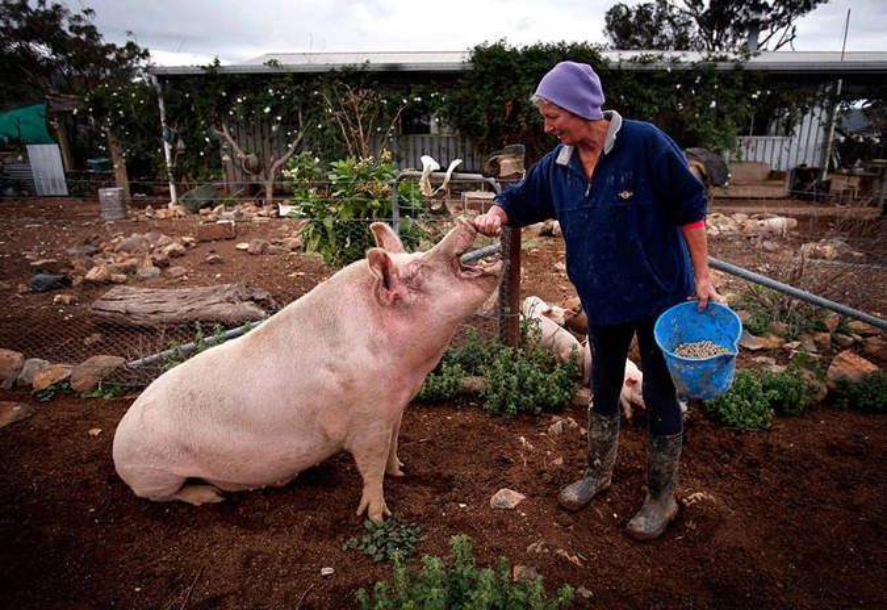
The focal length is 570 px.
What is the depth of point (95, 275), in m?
7.930
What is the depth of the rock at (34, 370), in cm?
479.7
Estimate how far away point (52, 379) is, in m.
4.648
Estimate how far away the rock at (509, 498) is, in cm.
328.5
